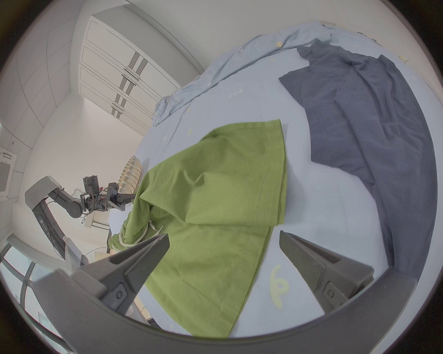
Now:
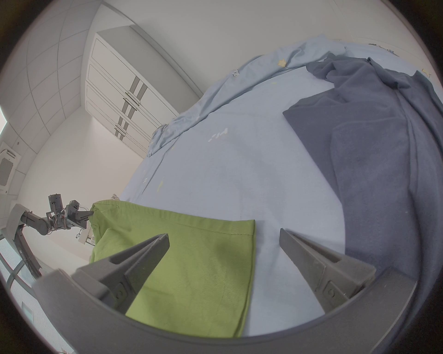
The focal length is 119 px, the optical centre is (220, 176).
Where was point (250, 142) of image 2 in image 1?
[260, 93]
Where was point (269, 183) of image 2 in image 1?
[273, 107]
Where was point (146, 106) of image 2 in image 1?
[146, 81]
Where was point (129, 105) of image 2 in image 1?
[128, 81]
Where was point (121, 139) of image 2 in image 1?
[118, 117]
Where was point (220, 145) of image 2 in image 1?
[239, 97]
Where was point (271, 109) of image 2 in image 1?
[271, 77]
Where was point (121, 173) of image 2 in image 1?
[120, 151]
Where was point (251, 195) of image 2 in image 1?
[265, 112]
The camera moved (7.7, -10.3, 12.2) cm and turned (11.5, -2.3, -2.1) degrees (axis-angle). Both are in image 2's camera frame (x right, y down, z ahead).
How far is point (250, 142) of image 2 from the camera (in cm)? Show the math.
Match in image 1: (260, 93)
Lens distortion: too large to triangulate
Depth ~ 17.3 cm
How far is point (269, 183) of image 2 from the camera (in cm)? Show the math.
Match in image 1: (273, 107)
Lens distortion: too large to triangulate
Depth ~ 11.5 cm
